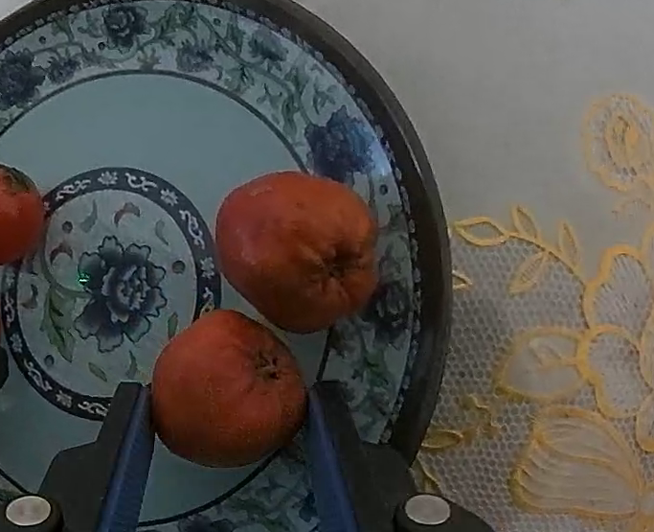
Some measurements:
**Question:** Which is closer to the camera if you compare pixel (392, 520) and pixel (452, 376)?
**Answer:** Pixel (392, 520)

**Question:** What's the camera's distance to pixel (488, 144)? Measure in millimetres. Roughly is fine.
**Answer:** 144 millimeters

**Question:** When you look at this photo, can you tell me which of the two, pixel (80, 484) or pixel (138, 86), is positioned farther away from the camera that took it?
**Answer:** Pixel (138, 86)

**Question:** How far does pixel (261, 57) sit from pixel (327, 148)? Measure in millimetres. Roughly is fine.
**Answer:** 29 millimeters

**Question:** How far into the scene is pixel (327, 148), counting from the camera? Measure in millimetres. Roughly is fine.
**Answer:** 139 millimeters

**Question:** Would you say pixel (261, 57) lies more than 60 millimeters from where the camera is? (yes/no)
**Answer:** Yes

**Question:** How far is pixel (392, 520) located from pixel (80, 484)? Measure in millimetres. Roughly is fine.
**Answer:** 48 millimeters

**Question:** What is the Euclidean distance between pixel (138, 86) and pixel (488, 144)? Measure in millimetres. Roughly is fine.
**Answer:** 96 millimeters

